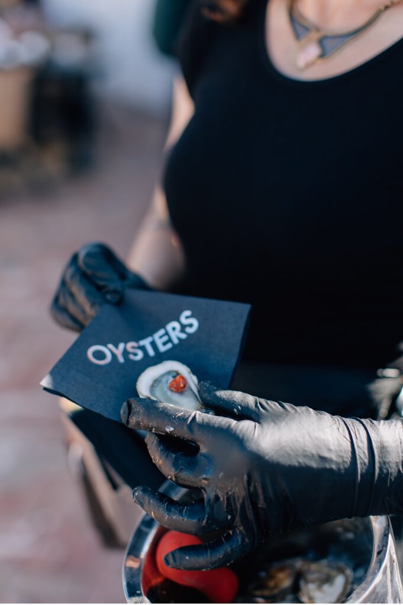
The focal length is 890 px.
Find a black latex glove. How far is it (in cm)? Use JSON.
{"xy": [92, 285], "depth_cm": 93.4}
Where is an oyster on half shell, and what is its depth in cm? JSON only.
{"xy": [170, 384], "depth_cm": 78.3}
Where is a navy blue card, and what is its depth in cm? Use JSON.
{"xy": [148, 347], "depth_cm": 83.1}
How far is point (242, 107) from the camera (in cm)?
95.9
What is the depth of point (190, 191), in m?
0.994
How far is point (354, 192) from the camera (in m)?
0.856
